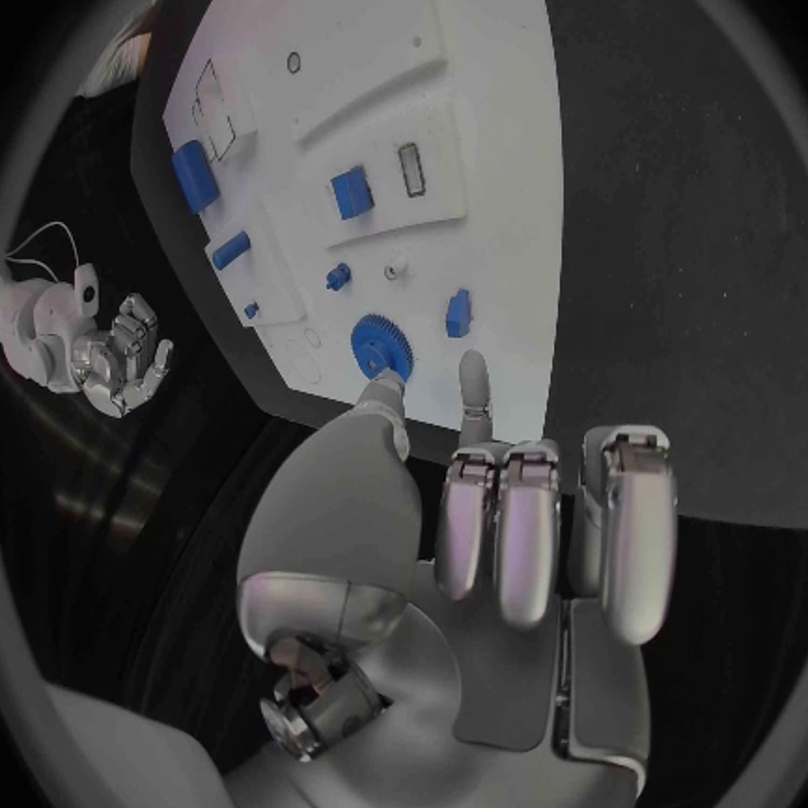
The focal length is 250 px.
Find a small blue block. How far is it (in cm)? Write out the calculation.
Position in the image: (351, 189)
Endpoints: (347, 173), (358, 215)
Size in pixels = √((358 - 347)² + (215 - 173)²) = 43 px
Real size ≈ 2.1 cm
Depth = focal length × real size / size in pixels = 250 × 2.1 / 43 = 12.2 cm
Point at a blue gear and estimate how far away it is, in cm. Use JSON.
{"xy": [376, 342], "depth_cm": 20.2}
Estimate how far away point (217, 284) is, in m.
0.290
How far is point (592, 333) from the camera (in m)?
0.136
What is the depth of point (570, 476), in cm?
22.5
